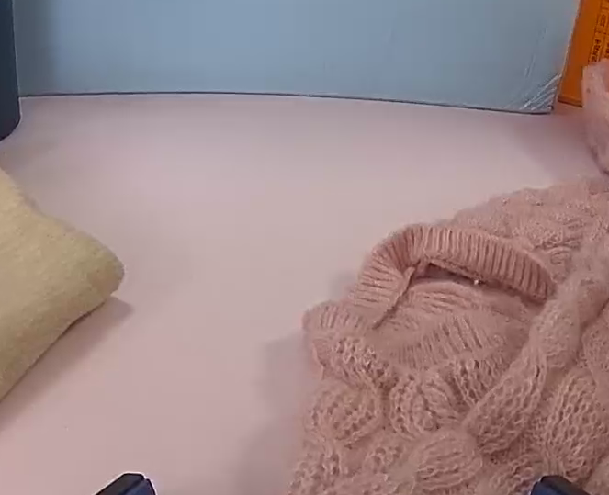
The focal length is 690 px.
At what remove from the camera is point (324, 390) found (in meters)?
0.177

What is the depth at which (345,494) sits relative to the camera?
139 millimetres

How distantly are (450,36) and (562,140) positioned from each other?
0.317 feet

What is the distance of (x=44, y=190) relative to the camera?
0.294 m

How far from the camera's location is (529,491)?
5.37 inches

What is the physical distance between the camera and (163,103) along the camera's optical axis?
402 millimetres

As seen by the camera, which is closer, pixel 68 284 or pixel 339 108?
pixel 68 284

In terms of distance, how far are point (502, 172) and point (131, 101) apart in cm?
21.8

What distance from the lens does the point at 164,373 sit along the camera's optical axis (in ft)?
0.650

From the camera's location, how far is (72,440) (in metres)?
0.171

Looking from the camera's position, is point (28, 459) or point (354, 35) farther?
point (354, 35)

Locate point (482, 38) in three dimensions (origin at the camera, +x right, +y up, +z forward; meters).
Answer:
(0.111, 0.135, 0.416)

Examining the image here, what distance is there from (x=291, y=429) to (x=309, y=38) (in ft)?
0.937

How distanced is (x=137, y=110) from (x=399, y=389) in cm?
26.7

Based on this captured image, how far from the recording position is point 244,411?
0.187 metres

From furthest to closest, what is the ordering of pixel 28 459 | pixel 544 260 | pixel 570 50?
pixel 570 50, pixel 544 260, pixel 28 459

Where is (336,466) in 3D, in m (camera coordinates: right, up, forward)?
(0.007, -0.049, 0.149)

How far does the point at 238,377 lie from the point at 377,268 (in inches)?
2.62

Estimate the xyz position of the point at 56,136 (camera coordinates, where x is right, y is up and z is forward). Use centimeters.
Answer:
(-13.2, 6.1, 35.1)

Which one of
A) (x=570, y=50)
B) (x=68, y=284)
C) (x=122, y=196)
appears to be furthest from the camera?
(x=570, y=50)

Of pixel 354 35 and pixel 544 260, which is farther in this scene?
pixel 354 35

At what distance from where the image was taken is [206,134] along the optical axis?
14.23 inches

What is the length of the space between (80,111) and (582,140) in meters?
0.312
